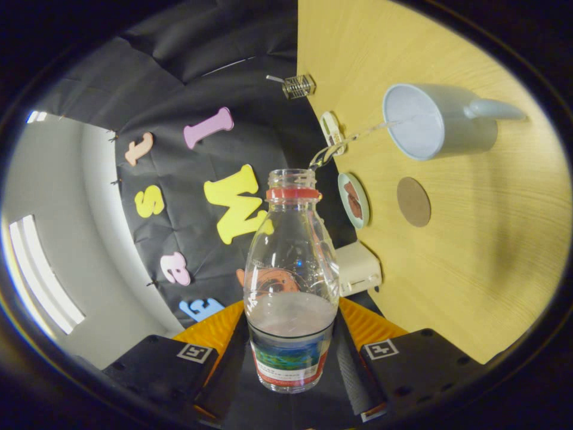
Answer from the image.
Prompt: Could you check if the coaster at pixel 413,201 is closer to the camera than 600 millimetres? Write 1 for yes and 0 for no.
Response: 1

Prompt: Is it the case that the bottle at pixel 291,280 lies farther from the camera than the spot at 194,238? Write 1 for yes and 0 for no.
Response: 0

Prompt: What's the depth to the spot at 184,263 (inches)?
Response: 40.8 inches.

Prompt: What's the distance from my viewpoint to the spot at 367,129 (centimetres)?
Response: 35.7 centimetres.

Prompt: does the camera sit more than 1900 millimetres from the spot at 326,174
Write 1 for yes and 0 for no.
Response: 0

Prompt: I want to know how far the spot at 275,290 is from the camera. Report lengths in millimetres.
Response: 94 millimetres.

